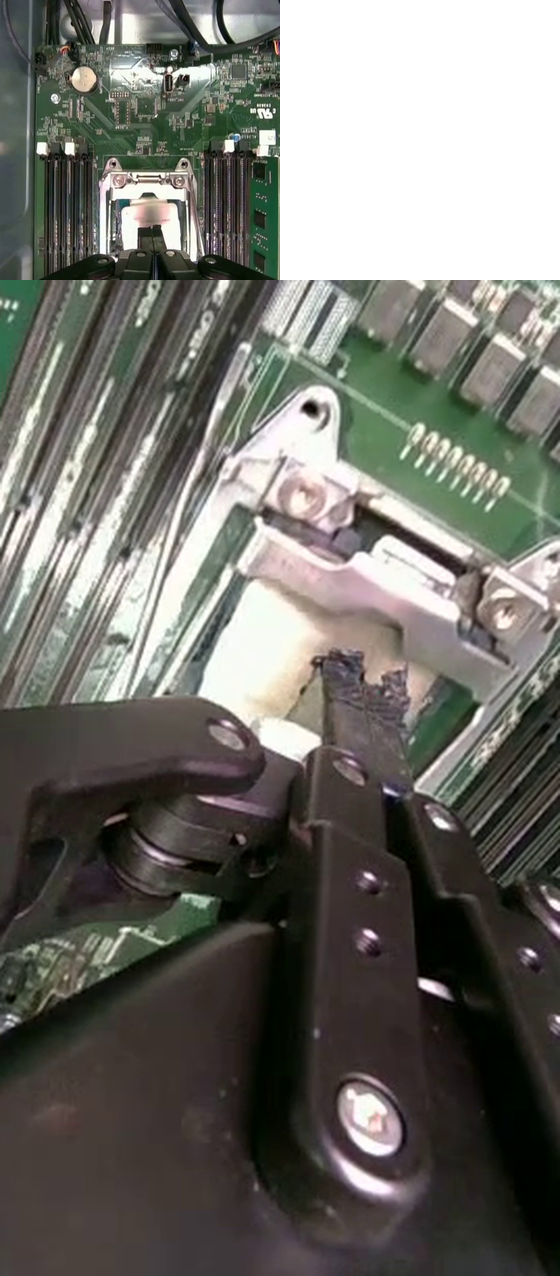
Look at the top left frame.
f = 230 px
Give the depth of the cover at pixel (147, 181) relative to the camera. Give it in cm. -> 17.6 centimeters
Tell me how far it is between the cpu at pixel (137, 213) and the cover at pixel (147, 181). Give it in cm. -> 2.5 centimeters
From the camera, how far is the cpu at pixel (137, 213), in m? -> 0.173 meters
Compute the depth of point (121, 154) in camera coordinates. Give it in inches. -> 7.2 inches
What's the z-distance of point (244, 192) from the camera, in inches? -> 6.9 inches
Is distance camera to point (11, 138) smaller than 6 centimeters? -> Nope
